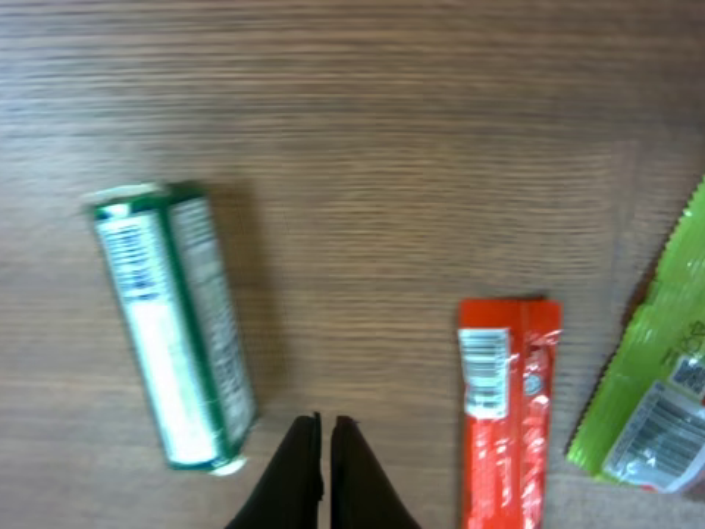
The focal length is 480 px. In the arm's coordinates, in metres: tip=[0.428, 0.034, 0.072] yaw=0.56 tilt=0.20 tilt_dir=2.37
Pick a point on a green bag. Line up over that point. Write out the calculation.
Green bag: pixel (704, 338)
Where the gripper would land: (336, 305)
Error right in the picture ≈ 0.119 m
Error up in the picture ≈ -0.002 m
Picture right, in the arm's axes = (cos(yaw), sin(yaw)) = (cos(0.56), sin(0.56)) = (0.847, 0.531)
Picture up, in the arm's axes = (-sin(yaw), cos(yaw)) = (-0.531, 0.847)
Move = error right × picture right + error up × picture up = 0.119 × (0.847, 0.531) + (-0.002) × (-0.531, 0.847) = (0.102, 0.061) m
Goal = tip + move = (0.428, 0.034) + (0.102, 0.061) = (0.530, 0.095) m
Distance to move = √(0.102² + 0.061²) = 0.119 m
Already lined up (within 0.02 m)? 0.119 ≥ 0.02, so no
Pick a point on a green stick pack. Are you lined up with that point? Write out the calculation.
Green stick pack: pixel (175, 324)
Where the gripper would land: (336, 305)
Error right in the picture ≈ -0.050 m
Error up in the picture ≈ 0.003 m
Picture right, in the arm's axes = (cos(yaw), sin(yaw)) = (cos(0.56), sin(0.56)) = (0.847, 0.531)
Picture up, in the arm's axes = (-sin(yaw), cos(yaw)) = (-0.531, 0.847)
Move = error right × picture right + error up × picture up = -0.050 × (0.847, 0.531) + 0.003 × (-0.531, 0.847) = (-0.044, -0.024) m
Goal = tip + move = (0.428, 0.034) + (-0.044, -0.024) = (0.384, 0.010) m
Distance to move = √((-0.044)² + (-0.024)²) = 0.050 m
Lined up (within 0.02 m)? 0.050 ≥ 0.02, so no
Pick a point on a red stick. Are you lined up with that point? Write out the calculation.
Red stick: pixel (503, 404)
Where the gripper would land: (336, 305)
Error right in the picture ≈ 0.061 m
Error up in the picture ≈ -0.033 m
Picture right, in the arm's axes = (cos(yaw), sin(yaw)) = (cos(0.56), sin(0.56)) = (0.847, 0.531)
Picture up, in the arm's axes = (-sin(yaw), cos(yaw)) = (-0.531, 0.847)
Move = error right × picture right + error up × picture up = 0.061 × (0.847, 0.531) + (-0.033) × (-0.531, 0.847) = (0.069, 0.004) m
Goal = tip + move = (0.428, 0.034) + (0.069, 0.004) = (0.497, 0.038) m
Distance to move = √(0.069² + 0.004²) = 0.069 m
Lined up (within 0.02 m)? 0.069 ≥ 0.02, so no
